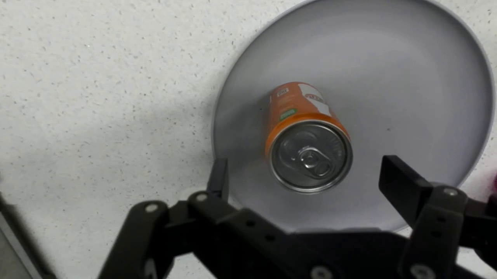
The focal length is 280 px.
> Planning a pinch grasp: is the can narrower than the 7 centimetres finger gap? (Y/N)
Y
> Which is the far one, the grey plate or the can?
The grey plate
